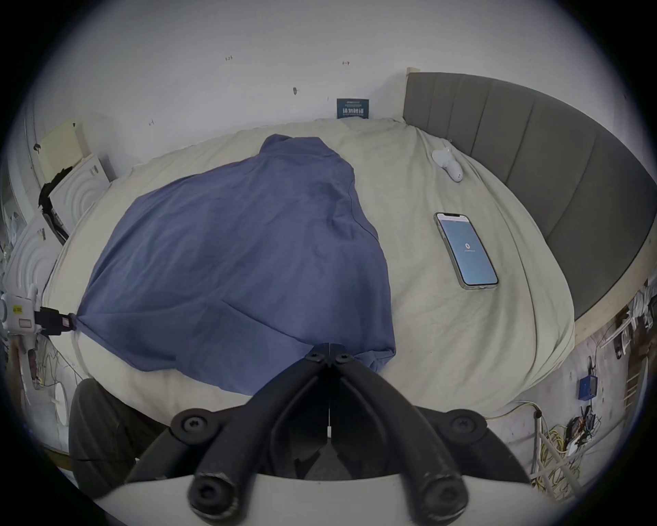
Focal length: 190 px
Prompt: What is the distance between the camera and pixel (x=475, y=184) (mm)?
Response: About 337 millimeters

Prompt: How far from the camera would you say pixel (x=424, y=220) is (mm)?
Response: About 287 millimeters

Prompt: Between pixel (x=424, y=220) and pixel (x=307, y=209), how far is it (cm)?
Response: About 19.3 centimeters

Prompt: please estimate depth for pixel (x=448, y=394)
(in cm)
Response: About 14.1 centimeters

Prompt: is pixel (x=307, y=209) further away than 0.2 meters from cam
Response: Yes

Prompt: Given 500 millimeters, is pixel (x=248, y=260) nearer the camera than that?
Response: Yes

